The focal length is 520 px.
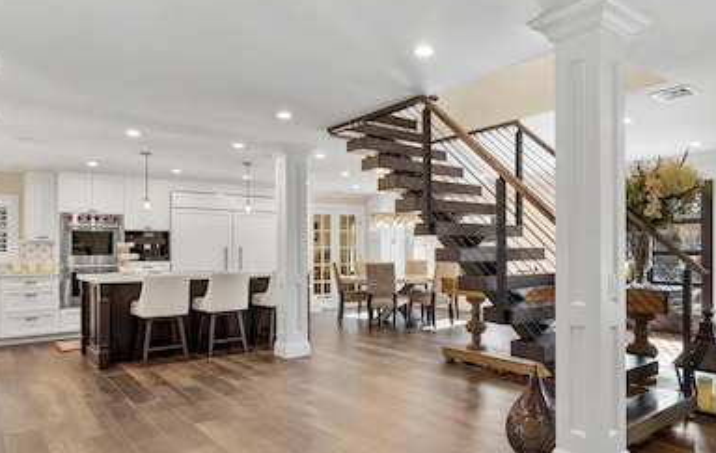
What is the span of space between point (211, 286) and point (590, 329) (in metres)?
4.54

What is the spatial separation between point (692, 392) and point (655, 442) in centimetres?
67

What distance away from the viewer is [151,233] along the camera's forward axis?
843 centimetres

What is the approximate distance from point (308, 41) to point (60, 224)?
6.15 m

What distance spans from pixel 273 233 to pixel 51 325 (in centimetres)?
340

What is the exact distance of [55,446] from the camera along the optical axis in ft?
11.2

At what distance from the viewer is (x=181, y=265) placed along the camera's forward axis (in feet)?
28.1

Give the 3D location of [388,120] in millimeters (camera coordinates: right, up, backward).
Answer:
(304, 931, -4663)

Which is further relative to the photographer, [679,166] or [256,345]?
[256,345]

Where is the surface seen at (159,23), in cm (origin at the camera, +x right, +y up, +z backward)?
(-102, 107, -303)

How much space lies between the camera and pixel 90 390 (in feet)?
15.8

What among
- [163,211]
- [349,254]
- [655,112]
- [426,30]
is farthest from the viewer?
[349,254]

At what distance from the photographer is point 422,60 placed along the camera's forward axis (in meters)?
3.34

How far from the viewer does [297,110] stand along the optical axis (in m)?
4.62

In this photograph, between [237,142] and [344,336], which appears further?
[344,336]

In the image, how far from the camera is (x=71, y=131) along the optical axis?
5634 millimetres

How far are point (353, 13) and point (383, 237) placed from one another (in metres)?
8.74

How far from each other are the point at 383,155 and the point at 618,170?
2.11 m

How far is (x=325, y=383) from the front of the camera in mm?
4732

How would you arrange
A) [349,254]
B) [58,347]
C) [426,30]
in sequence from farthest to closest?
1. [349,254]
2. [58,347]
3. [426,30]

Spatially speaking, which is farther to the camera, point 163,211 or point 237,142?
point 163,211

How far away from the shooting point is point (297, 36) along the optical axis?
10.2 ft

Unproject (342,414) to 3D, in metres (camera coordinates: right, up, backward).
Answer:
(-0.10, -1.39, -3.76)
